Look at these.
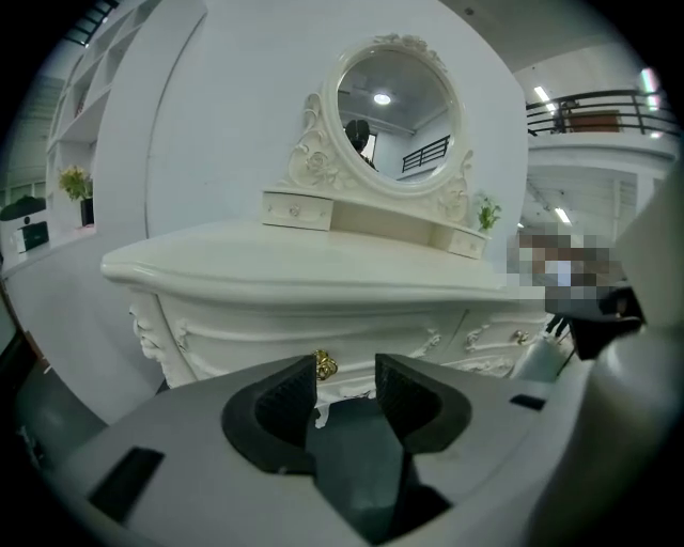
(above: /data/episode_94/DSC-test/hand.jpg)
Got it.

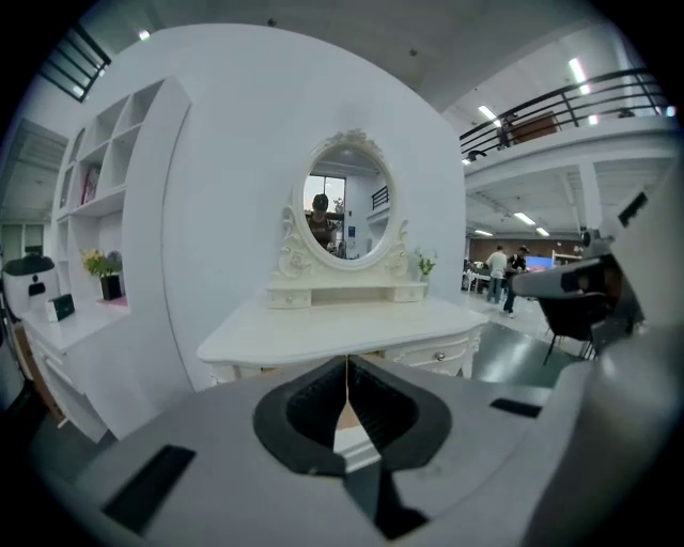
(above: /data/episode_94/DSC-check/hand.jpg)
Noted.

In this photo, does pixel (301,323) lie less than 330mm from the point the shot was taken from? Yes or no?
No.

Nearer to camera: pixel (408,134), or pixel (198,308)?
Pixel (198,308).

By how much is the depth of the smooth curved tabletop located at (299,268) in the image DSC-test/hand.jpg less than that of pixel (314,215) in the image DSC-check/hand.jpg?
596mm.

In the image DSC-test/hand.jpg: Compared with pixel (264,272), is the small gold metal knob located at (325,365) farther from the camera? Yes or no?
Yes.

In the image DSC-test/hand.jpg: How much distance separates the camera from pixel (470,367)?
About 252mm.

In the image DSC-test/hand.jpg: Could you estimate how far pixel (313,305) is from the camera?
About 116mm.

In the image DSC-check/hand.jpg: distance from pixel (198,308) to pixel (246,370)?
About 580mm.

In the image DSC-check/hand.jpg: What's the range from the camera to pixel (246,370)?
About 358mm.

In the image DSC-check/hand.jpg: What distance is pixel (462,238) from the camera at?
About 1011mm.

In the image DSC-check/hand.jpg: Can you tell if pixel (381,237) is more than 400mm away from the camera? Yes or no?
Yes.

